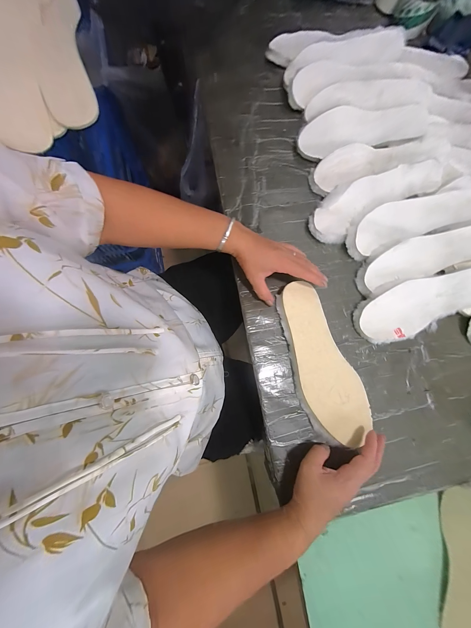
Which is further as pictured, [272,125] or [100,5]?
[100,5]

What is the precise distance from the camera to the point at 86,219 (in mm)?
266

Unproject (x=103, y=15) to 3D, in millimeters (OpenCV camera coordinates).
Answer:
(-348, -786, 598)

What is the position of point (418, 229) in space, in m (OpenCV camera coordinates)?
(0.350, -0.161, 0.434)

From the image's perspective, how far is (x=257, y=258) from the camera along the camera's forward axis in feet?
1.174

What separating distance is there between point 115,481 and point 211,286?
37.6 cm

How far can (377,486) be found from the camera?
349 mm

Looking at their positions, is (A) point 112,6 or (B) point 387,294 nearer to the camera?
(B) point 387,294

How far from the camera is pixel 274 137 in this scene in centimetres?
47.2

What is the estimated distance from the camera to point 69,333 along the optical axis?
18.3 cm

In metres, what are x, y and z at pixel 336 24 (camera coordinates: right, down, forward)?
(0.253, -0.727, 0.571)

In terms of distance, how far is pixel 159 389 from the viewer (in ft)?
0.759

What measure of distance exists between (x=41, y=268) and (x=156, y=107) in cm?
89.7

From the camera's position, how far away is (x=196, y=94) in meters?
0.479

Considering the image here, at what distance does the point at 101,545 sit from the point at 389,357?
1.471 ft

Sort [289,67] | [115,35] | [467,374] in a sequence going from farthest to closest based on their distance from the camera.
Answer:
1. [115,35]
2. [289,67]
3. [467,374]

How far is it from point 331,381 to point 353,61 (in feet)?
2.098

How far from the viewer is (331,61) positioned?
46.6 cm

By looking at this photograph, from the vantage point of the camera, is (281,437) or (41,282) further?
(281,437)

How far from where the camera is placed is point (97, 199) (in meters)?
0.278

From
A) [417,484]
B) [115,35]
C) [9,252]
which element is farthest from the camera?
[115,35]

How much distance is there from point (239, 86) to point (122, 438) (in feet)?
2.210

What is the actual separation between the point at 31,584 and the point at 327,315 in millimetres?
424
